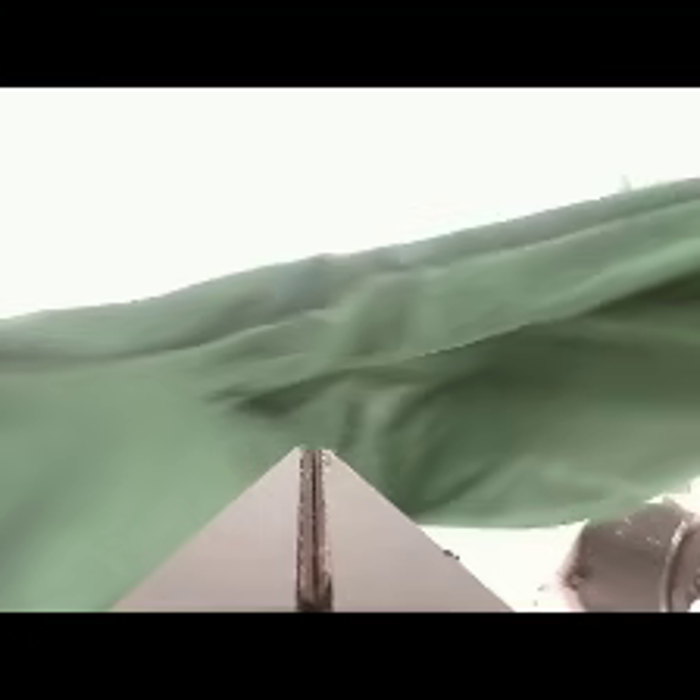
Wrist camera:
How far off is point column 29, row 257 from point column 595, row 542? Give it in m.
approximately 0.466 m
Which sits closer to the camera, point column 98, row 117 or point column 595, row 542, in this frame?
point column 98, row 117
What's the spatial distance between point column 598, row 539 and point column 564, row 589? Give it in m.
approximately 0.048 m
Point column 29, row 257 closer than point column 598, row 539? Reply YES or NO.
YES
